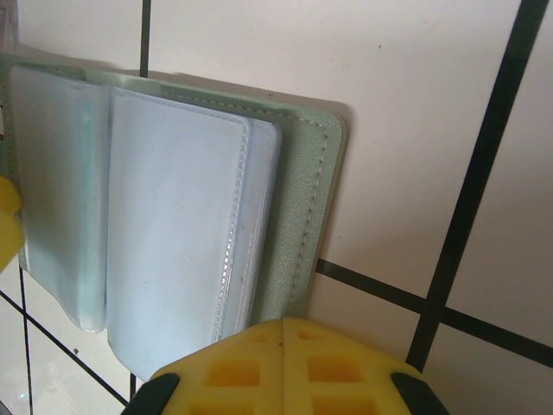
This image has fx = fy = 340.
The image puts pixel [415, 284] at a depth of 0.07 meters.
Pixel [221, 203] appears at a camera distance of 0.09 meters.
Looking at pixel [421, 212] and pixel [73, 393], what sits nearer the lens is pixel [421, 212].
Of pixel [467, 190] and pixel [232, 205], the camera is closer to pixel [467, 190].
